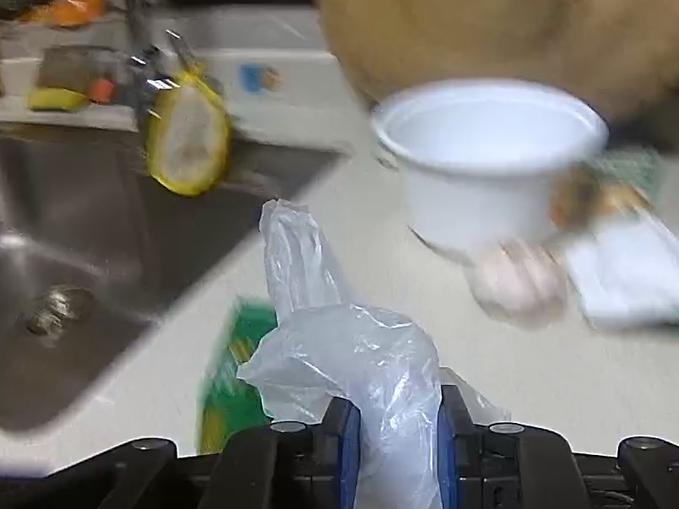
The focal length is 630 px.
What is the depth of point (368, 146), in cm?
57.0
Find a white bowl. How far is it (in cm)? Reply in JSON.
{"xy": [518, 126], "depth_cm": 44.3}
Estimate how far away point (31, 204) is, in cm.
80.6
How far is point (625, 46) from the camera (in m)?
0.452
